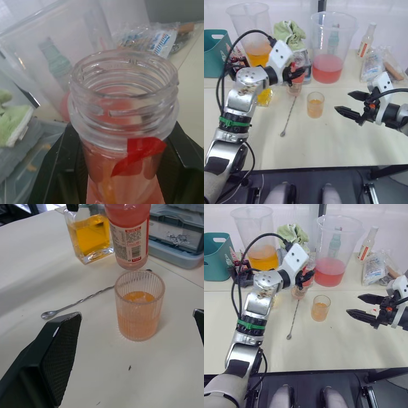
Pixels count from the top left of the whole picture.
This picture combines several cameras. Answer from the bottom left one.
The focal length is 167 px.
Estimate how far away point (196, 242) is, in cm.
35.0
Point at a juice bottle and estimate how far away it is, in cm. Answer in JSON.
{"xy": [128, 234], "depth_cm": 27.3}
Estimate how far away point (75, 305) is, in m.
0.32
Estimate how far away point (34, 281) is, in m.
0.37
